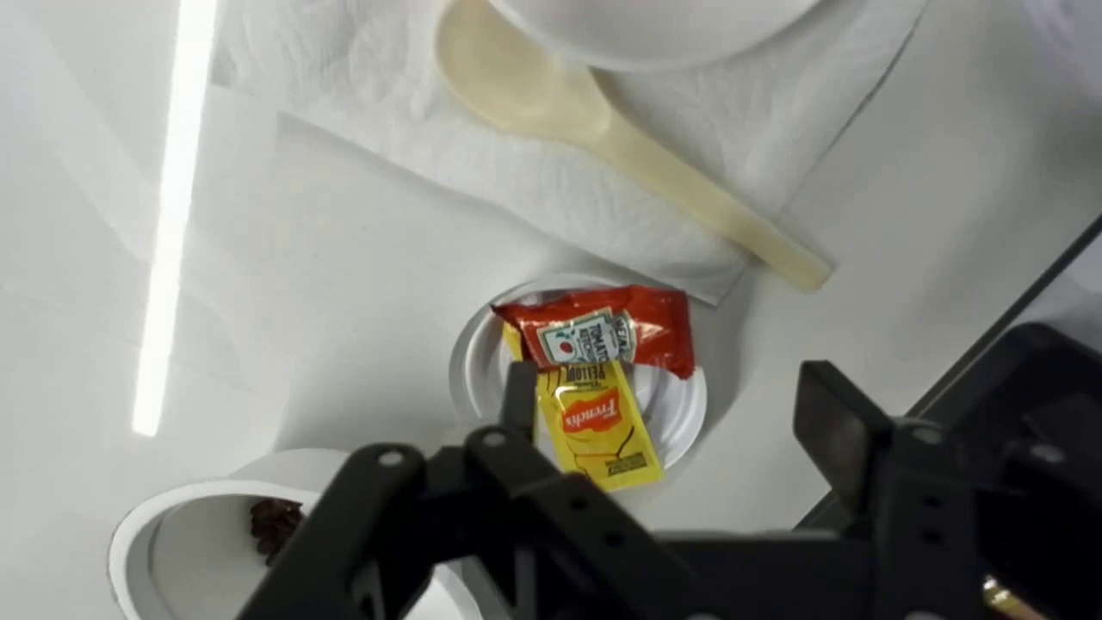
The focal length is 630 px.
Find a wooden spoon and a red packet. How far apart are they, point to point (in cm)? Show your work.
Wooden spoon: at (680, 181), depth ~ 19.7 cm
Red packet: at (659, 323), depth ~ 20.8 cm
Difference in the image plane ~ 4.5 cm
Depth difference = 20.8 - 19.7 = 1.1 cm
Straight-line distance = sqrt(difference in the image plane**2 + depth difference**2) = sqrt(4.5**2 + 1.1**2) = 4.6 cm
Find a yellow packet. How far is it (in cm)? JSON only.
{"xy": [594, 423], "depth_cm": 23.2}
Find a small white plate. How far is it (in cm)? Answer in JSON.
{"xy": [684, 430], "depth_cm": 24.6}
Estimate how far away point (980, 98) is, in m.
0.18
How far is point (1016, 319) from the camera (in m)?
0.21
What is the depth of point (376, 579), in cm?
9.0
